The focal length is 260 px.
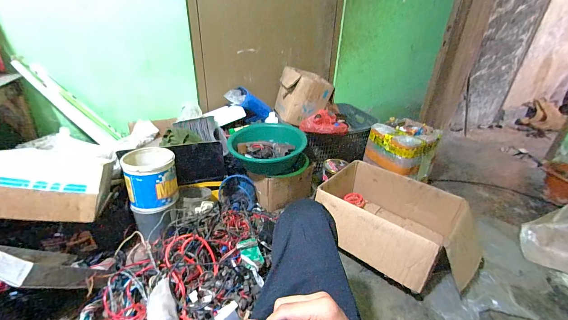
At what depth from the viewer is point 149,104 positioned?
1320 millimetres

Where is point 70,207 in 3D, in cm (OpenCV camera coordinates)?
(-66.3, 14.6, 80.8)

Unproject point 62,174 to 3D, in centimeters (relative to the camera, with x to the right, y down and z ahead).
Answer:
(-70.2, 4.5, 82.6)

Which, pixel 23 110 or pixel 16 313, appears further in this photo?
pixel 23 110

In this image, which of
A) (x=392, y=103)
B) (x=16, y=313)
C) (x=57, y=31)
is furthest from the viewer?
(x=392, y=103)

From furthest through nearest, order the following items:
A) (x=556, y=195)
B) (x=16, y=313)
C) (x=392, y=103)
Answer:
(x=392, y=103)
(x=556, y=195)
(x=16, y=313)

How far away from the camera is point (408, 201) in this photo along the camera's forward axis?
119.5 centimetres

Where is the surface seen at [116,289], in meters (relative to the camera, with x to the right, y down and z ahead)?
(-0.533, 0.412, 0.830)

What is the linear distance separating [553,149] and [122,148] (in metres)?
2.665

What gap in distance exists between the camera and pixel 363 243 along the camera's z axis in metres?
0.943

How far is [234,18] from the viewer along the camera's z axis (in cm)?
133.6

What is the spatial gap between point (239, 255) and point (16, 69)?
3.541 feet

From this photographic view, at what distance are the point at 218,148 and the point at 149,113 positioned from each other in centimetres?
44.6

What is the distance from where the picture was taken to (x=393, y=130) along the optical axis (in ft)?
4.513

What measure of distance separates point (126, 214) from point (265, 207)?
0.583 m

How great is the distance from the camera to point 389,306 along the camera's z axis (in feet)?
2.831

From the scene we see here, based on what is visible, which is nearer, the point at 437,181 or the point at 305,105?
the point at 305,105

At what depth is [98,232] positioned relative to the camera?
0.982 metres

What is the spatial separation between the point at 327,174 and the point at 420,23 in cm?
112.8

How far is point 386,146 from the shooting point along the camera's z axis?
1.304 m

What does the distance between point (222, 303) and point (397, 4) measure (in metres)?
1.854

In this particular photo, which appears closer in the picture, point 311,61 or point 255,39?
point 255,39

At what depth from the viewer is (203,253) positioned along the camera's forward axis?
939 mm
